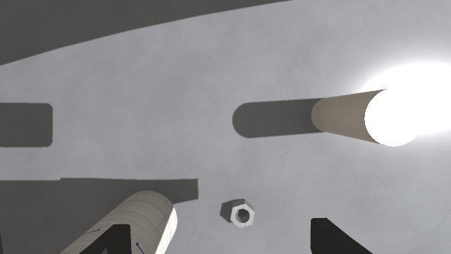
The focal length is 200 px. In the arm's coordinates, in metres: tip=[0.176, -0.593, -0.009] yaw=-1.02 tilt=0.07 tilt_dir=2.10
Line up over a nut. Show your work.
Nut: pixel (242, 219)
Spot straight below the gripper: (227, 179)
Gap right in the picture ≈ 0.013 m
Gap up in the picture ≈ -0.034 m
Picture right, in the arm's axes = (cos(yaw), sin(yaw)) = (cos(-1.02), sin(-1.02)) = (0.523, -0.852)
Picture up, in the arm's axes = (-sin(yaw), cos(yaw)) = (0.852, 0.523)
Move = gap right × picture right + gap up × picture up = 0.013 × (0.523, -0.852) + (-0.034) × (0.852, 0.523) = (-0.022, -0.029) m
Goal = tip + move = (0.176, -0.593) + (-0.022, -0.029) = (0.154, -0.622) m
Length of the move = √((-0.022)² + (-0.029)²) = 0.036 m
Lined up before moving (within 0.02 m)? 0.036 ≥ 0.02, so no
